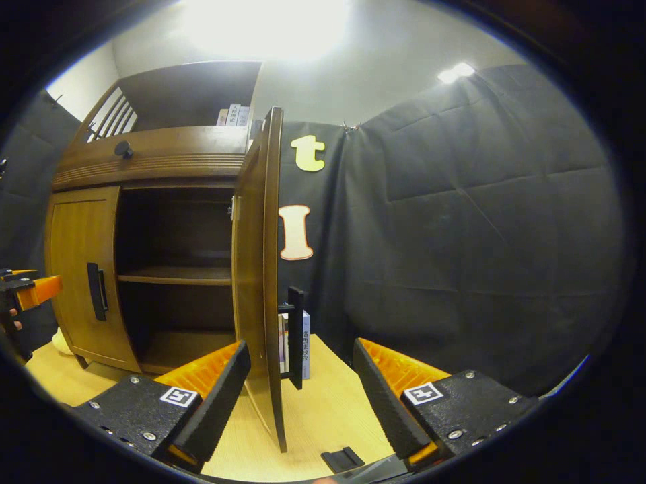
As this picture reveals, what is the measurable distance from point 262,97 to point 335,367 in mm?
1926

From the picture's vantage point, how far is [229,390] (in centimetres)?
8.5

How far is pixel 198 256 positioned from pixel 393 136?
3.468 feet

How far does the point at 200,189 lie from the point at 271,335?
1.328 ft

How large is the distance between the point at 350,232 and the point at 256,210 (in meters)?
0.90

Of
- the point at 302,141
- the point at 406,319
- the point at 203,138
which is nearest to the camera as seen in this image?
the point at 203,138

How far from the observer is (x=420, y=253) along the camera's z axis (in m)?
0.74

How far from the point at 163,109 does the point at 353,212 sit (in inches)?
43.39

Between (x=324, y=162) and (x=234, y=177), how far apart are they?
3.069 feet

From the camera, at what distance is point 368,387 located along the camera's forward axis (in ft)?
0.33

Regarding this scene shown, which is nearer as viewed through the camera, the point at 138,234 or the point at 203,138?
the point at 203,138

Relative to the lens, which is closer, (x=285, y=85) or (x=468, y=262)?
(x=468, y=262)

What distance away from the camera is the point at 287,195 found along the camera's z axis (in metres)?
1.14

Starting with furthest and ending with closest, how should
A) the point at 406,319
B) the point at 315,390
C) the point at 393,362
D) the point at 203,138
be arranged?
the point at 406,319 → the point at 315,390 → the point at 203,138 → the point at 393,362

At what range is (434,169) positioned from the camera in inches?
28.70

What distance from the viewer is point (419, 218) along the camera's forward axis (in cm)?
76.4

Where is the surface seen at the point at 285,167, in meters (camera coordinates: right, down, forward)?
(-0.207, -0.494, 1.166)

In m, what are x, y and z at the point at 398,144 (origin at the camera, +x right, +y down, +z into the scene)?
(0.372, -0.526, 0.889)

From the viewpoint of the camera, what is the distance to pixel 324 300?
3.646 ft

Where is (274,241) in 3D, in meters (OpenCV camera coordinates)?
(-0.036, 0.000, 0.157)

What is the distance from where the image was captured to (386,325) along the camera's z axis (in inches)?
30.65

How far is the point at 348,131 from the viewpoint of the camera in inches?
49.92

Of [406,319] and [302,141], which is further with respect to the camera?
[302,141]
